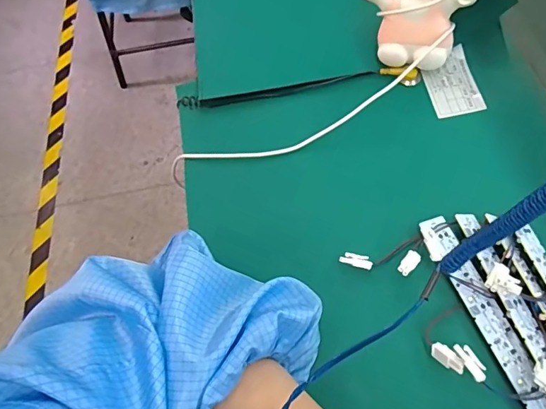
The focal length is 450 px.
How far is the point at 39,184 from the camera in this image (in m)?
1.444

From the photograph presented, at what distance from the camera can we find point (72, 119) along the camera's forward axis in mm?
1549

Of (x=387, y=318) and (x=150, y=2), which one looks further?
(x=150, y=2)

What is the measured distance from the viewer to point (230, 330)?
0.288 meters

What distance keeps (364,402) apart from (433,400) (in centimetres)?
5.1

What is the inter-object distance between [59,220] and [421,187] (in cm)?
126.4

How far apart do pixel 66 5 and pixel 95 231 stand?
1.039 meters

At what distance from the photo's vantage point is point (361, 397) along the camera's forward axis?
1.091ft

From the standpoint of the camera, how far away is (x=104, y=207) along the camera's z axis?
1.406 meters

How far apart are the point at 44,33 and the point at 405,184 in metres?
1.863

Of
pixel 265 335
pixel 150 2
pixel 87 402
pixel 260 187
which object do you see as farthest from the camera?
pixel 150 2

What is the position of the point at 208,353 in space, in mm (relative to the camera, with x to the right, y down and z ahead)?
(-36, 90, 277)

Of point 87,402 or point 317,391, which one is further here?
point 317,391

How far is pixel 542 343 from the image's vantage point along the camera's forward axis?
0.307 meters

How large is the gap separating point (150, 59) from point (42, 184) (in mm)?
537

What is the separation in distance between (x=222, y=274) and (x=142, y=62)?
141.0 centimetres

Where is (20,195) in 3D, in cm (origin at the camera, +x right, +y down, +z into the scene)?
(-75.4, -3.0, 145.6)

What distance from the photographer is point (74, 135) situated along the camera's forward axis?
4.955 ft

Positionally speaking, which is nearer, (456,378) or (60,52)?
(456,378)

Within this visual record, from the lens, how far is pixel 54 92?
1654mm

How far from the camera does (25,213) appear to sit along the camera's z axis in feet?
4.605

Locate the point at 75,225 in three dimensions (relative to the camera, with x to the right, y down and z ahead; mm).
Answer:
(-572, 61, 1395)

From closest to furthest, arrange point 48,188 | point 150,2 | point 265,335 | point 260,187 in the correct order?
point 265,335 → point 260,187 → point 150,2 → point 48,188
